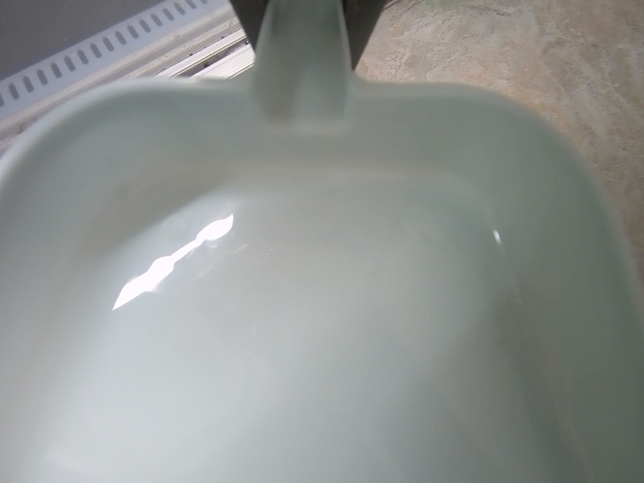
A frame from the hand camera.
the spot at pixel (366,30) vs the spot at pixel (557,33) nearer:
spot at pixel (366,30)
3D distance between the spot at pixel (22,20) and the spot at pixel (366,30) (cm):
33.9
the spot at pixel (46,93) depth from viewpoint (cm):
19.4
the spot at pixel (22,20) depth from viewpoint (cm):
21.8
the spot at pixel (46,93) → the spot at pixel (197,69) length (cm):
11.6
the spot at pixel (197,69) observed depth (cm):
20.1
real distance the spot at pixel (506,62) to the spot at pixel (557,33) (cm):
5.6
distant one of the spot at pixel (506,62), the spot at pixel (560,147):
spot at pixel (506,62)
